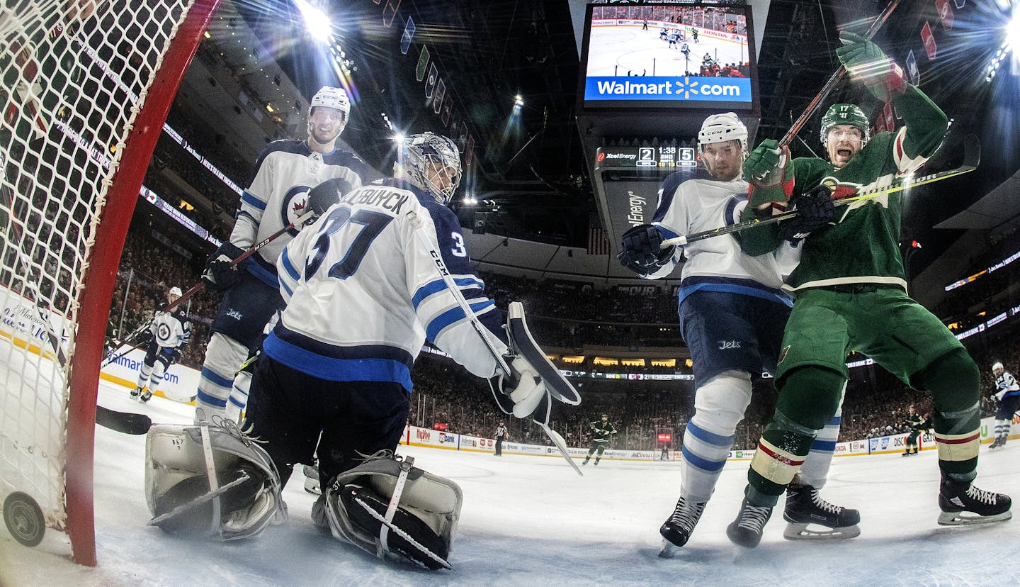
Q: distance between the hockey stick at (x=865, y=195) and the hockey glove at (x=871, y=66)?
The distance separating the hockey stick at (x=865, y=195) and the hockey glove at (x=871, y=66) is roughly 0.47 metres.

At what distance from the camera does the white hockey sock at (x=712, y=432) appear?
The depth of the white hockey sock at (x=712, y=432) is 2.62 metres.

Please determine how far apart the black ice skate at (x=817, y=515) and the white hockey sock at (x=712, y=432) are.
In the real scene, the black ice skate at (x=817, y=515) and the white hockey sock at (x=712, y=432) are separated by 0.52 metres, point to point.

What's the camera's distance to the hockey stick at (x=865, y=195)?
Measured from the camera, the hockey stick at (x=865, y=195) is 2.69 metres away.

